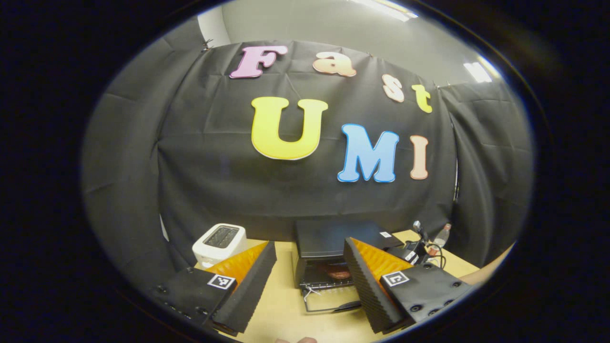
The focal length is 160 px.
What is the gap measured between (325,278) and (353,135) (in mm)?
700

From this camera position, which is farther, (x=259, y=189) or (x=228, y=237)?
(x=259, y=189)

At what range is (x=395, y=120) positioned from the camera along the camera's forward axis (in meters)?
0.698

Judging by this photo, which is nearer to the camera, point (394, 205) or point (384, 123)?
point (384, 123)

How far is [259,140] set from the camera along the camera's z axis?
608 millimetres

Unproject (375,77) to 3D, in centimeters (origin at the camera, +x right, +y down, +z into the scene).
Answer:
(41.8, -64.5, 64.7)

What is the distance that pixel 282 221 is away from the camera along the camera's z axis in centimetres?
68.1

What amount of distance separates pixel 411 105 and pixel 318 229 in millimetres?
993

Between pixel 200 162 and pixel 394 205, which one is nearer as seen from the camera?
pixel 200 162

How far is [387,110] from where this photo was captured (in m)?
0.684

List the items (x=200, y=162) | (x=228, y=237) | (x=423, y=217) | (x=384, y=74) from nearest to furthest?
(x=228, y=237), (x=200, y=162), (x=384, y=74), (x=423, y=217)

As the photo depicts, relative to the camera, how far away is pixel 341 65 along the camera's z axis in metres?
0.607

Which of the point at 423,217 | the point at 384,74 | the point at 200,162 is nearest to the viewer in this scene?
the point at 200,162

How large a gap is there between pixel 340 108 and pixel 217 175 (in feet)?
2.199

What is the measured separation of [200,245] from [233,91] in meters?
0.730

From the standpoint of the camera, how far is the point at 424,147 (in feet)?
2.458

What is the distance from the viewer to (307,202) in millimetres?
692

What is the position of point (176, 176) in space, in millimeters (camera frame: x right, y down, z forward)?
(-639, 8, 556)

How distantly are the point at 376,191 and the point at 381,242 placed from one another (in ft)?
1.316

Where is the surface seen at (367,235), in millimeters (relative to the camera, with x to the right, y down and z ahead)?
(221, 242, 466)

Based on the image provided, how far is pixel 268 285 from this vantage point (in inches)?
15.09

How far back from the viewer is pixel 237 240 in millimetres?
422

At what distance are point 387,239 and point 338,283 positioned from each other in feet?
0.802
